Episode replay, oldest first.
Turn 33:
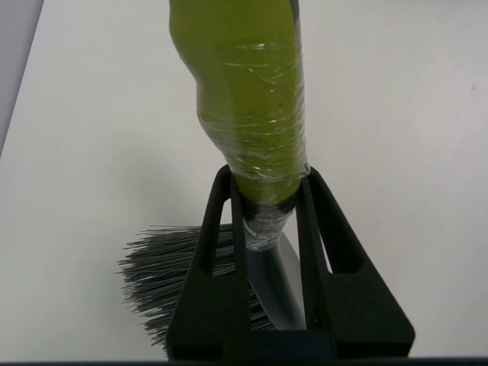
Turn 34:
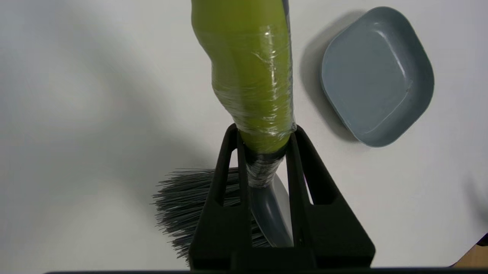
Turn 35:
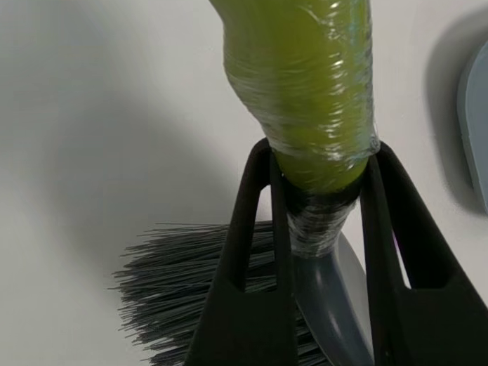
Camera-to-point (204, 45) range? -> 22.4 cm
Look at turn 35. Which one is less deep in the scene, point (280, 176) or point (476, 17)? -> point (280, 176)
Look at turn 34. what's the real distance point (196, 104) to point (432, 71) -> 26.9 cm
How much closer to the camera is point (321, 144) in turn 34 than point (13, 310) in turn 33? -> 4.8 cm
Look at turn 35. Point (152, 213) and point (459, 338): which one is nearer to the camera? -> point (459, 338)
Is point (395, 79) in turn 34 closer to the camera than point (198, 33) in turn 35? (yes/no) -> no
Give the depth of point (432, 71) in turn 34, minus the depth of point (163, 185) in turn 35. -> 5.1 cm
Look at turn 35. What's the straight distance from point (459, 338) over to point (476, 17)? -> 25.3 cm
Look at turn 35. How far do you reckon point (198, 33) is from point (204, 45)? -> 0.7 cm
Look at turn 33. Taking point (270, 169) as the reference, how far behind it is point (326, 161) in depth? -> 16.5 cm
